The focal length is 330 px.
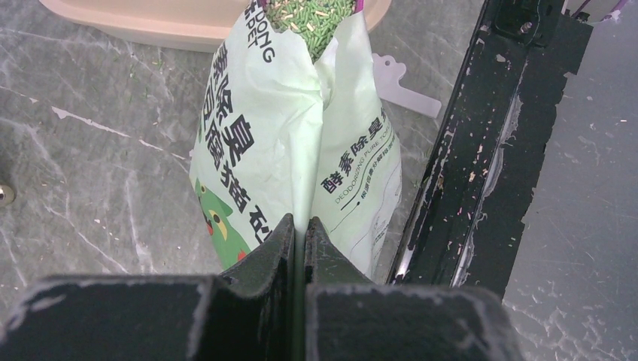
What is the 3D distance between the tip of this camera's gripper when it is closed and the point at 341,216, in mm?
48

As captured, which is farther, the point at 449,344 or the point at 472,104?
the point at 472,104

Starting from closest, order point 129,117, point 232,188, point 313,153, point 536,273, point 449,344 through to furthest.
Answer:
point 449,344, point 313,153, point 232,188, point 536,273, point 129,117

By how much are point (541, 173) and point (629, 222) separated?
0.361 feet

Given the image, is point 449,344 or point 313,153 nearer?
point 449,344

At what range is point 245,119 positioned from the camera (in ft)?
0.563

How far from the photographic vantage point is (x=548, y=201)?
36.0 cm

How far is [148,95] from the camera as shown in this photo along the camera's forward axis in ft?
1.242

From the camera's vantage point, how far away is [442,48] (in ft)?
1.264

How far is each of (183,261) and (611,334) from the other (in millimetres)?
468

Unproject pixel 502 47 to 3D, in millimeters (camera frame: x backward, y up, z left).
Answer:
(-384, 161, -220)

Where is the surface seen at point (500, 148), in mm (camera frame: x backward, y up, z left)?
(-364, 38, -206)

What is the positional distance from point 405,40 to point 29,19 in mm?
454

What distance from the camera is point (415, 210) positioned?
1.192 feet

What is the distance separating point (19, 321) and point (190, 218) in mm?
349

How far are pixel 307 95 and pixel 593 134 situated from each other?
15.40 inches

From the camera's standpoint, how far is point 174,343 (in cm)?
3.0

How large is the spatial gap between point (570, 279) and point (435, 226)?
0.516 ft

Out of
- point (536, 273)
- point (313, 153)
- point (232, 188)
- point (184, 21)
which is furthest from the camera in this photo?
point (536, 273)

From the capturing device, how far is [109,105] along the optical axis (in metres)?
0.377

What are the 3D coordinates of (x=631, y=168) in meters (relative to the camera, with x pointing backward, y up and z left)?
(-0.365, 0.017, -0.356)

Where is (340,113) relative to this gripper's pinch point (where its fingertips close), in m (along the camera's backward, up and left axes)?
(-0.021, 0.054, -0.018)

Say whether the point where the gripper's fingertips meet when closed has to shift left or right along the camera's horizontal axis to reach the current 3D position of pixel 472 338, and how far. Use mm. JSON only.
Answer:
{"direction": "right", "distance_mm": 21}

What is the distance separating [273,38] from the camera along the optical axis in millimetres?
152

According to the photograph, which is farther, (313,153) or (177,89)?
(177,89)

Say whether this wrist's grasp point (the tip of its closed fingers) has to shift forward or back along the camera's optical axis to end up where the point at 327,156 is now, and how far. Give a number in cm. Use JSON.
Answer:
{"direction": "forward", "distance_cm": 2.3}

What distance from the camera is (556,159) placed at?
1.199 ft
